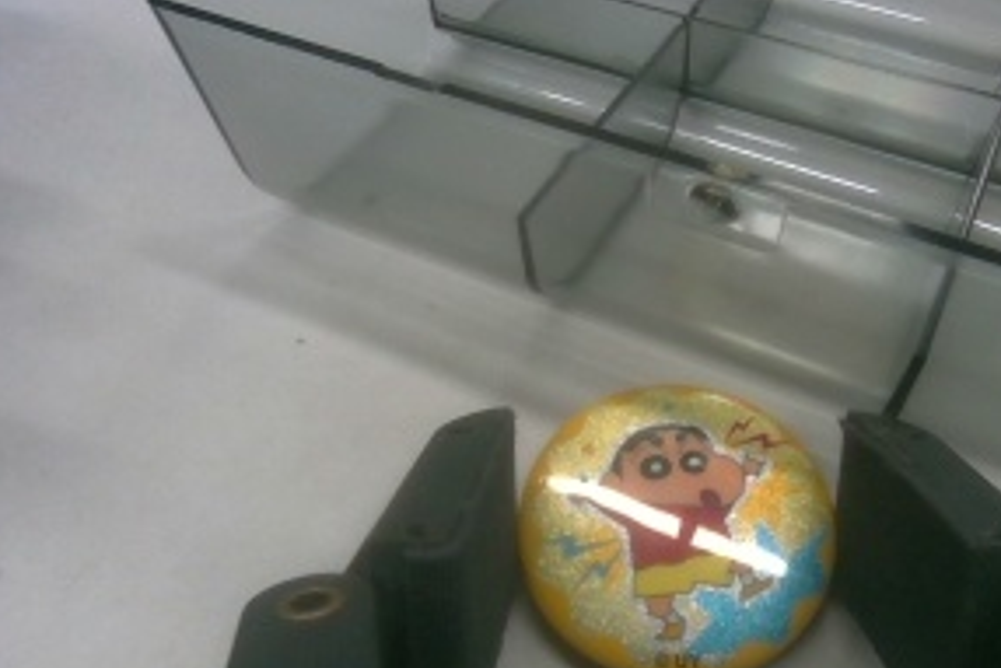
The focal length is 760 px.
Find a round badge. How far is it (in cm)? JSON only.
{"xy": [677, 512], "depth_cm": 8.8}
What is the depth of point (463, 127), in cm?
10.0
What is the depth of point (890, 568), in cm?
8.0
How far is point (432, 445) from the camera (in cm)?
8.8
